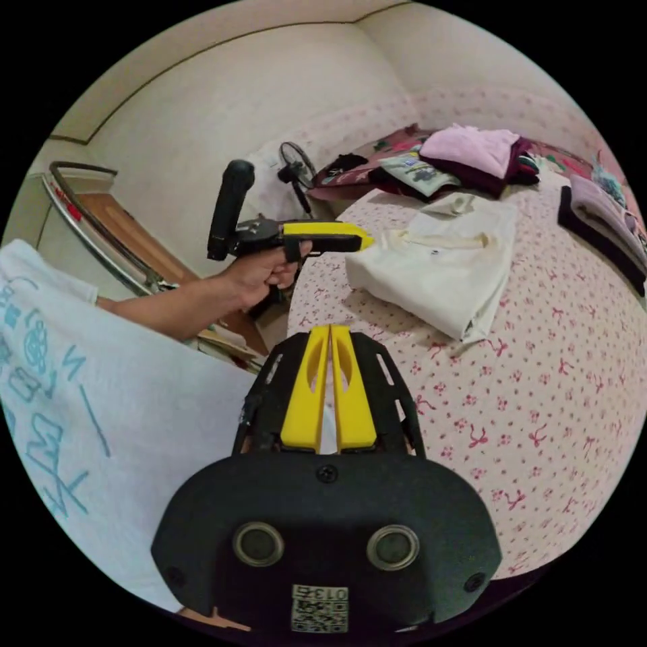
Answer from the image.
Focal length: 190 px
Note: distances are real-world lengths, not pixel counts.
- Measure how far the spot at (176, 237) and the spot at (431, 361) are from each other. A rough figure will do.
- 202 cm.
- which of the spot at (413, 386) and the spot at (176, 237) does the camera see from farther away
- The spot at (176, 237).
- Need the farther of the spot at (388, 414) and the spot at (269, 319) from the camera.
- The spot at (269, 319).
